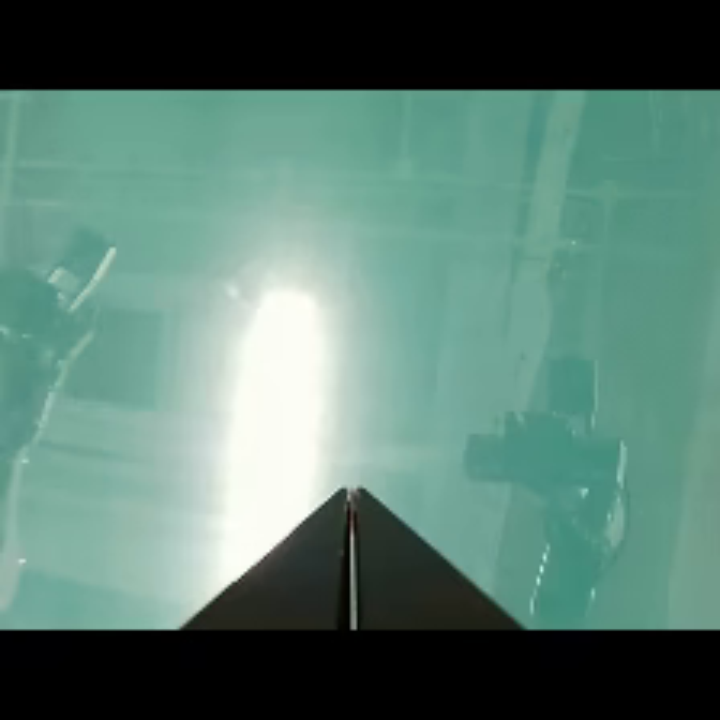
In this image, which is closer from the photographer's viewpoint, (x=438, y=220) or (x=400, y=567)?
(x=400, y=567)

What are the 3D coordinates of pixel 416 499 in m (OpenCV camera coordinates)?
(0.054, 0.052, 0.385)

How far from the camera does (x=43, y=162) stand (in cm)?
44.1

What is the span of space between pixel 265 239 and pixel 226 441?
0.374ft

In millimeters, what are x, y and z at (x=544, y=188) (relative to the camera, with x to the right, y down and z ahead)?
(114, -104, 362)

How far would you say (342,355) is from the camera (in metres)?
0.39

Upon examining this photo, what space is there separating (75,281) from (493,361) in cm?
24.6

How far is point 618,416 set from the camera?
35.5 cm

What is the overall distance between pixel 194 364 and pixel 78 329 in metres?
0.08

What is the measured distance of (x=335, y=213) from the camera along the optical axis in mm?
391

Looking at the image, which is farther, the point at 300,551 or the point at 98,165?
the point at 98,165

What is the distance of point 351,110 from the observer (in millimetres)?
387

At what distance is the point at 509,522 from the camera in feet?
1.22

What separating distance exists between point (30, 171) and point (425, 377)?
0.876 ft

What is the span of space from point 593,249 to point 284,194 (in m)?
0.16

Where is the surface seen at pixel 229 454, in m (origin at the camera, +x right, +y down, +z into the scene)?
(-0.046, 0.031, 0.412)

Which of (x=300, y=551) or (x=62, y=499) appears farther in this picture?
(x=62, y=499)

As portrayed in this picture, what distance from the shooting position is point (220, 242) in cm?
41.0

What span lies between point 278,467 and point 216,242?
0.426ft

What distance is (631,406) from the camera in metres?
0.35

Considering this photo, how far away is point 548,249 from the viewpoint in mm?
362
